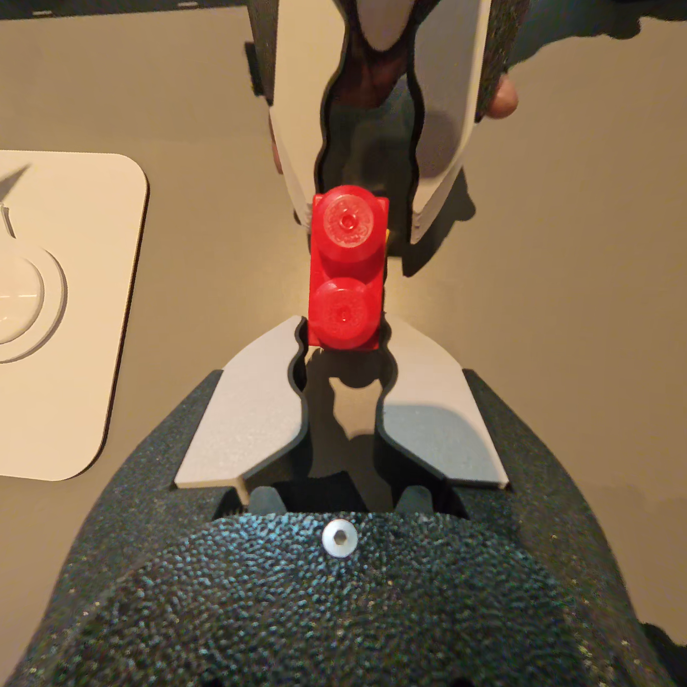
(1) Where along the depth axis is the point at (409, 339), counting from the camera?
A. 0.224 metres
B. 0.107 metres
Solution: B
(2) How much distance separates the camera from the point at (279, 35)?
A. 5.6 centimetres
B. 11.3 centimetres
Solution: B
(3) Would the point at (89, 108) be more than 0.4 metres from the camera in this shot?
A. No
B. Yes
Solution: A
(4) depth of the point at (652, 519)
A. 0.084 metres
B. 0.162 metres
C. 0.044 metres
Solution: B
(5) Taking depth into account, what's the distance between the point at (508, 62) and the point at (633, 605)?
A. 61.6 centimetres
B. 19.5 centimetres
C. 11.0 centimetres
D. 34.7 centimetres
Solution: D
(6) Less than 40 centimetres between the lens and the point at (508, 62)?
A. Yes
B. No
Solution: A
